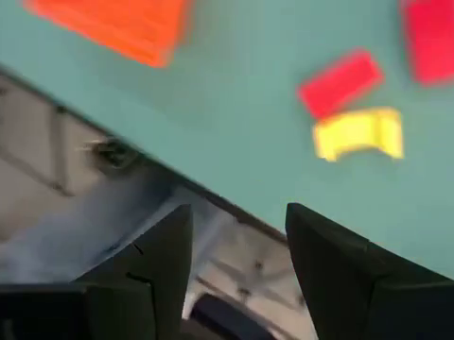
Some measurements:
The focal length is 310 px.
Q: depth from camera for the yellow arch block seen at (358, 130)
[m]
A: 0.262 m or so.
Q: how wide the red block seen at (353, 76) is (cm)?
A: 3.3 cm
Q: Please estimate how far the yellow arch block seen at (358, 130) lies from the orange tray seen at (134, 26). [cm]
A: approx 22.8 cm
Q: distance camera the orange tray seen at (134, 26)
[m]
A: Approximately 0.295 m.
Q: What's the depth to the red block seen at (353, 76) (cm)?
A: Close to 24.3 cm.
